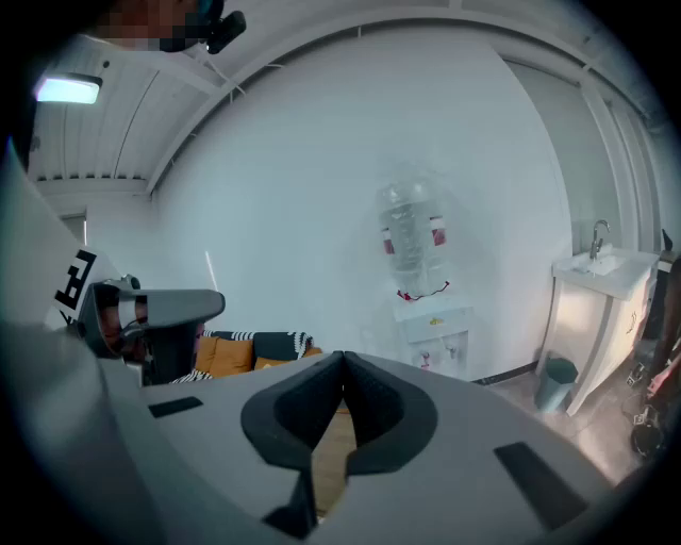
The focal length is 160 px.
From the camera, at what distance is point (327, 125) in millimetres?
720

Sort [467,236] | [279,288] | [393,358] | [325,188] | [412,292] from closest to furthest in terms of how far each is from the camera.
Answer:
[412,292], [467,236], [325,188], [393,358], [279,288]

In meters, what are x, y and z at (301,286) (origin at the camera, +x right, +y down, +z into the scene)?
(-0.258, 0.079, 0.979)

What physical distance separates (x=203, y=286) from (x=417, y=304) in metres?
1.814

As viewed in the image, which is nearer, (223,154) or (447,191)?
(447,191)

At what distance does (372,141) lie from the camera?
0.684 meters

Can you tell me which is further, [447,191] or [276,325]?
[276,325]

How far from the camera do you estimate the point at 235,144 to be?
0.909m

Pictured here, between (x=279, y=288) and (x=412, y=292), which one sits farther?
(x=279, y=288)

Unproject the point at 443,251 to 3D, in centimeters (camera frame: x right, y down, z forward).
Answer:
(35.8, -8.1, 51.8)

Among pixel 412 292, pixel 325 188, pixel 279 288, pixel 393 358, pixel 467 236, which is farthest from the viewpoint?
pixel 279 288

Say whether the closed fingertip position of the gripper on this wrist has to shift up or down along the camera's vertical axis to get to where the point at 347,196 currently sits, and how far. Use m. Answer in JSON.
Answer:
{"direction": "up", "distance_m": 0.459}

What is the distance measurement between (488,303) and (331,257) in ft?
2.986

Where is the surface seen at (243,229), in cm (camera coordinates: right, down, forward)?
(-71.5, -32.2, 102.0)

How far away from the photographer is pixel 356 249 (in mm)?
834

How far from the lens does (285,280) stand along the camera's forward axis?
3.289ft

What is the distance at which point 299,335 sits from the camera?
101.9 cm

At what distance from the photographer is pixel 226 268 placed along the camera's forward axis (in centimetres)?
114.6

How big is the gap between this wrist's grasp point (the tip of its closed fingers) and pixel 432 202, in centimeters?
58.5

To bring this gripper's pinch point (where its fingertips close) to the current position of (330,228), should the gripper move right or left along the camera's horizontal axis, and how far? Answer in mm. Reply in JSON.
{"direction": "left", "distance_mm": 62}

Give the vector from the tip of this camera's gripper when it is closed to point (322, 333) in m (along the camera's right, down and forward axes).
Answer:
(-0.126, 0.338, 0.909)

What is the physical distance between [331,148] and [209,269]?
1.413m

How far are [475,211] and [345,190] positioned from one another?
66.4cm

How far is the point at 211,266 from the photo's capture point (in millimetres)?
1200

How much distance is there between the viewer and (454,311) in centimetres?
49.4

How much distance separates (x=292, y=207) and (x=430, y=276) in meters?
0.815

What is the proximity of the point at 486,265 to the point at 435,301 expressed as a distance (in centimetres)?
40.8
